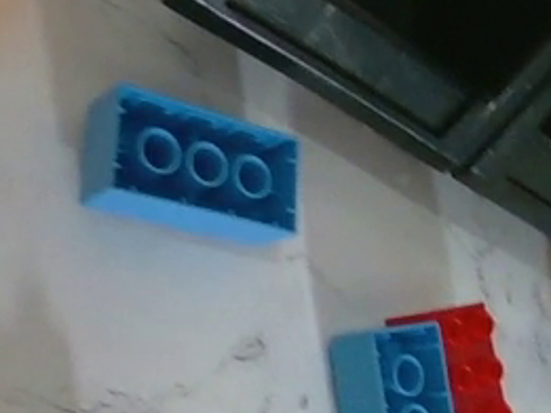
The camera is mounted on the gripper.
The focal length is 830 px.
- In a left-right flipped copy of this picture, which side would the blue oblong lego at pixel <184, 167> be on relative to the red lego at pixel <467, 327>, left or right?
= right
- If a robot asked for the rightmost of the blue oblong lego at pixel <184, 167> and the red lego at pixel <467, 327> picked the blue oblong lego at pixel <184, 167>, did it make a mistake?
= yes
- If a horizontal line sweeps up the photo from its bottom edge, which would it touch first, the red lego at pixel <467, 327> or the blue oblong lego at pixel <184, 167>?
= the red lego
